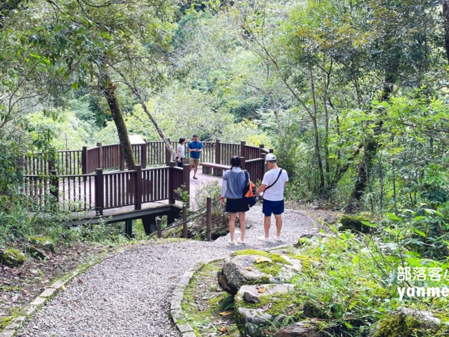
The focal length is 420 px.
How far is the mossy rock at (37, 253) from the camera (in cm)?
670.7
